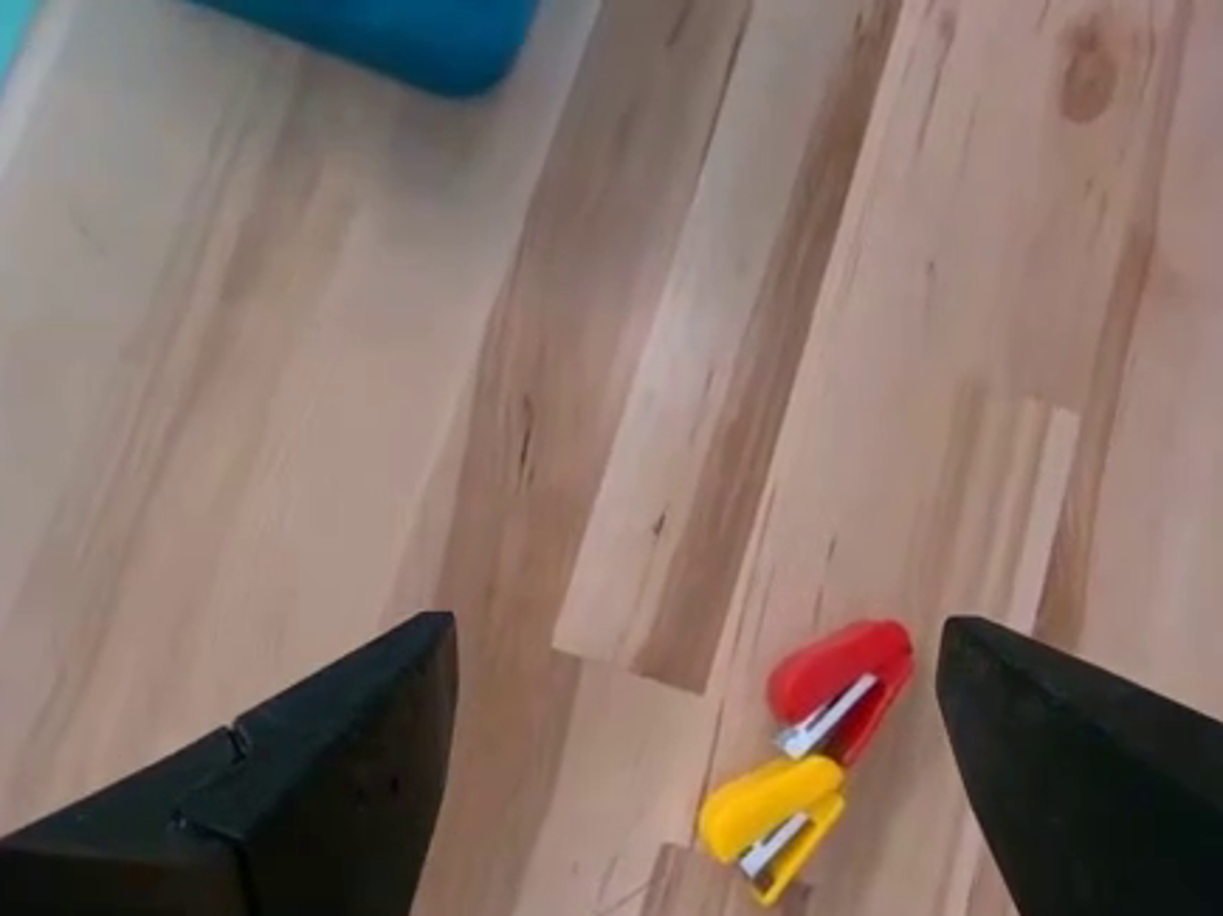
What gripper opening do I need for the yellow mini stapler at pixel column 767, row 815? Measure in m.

0.024 m

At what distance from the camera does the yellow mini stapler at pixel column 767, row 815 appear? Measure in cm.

23.3 cm

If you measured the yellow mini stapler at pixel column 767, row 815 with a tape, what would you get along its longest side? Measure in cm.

3.6 cm

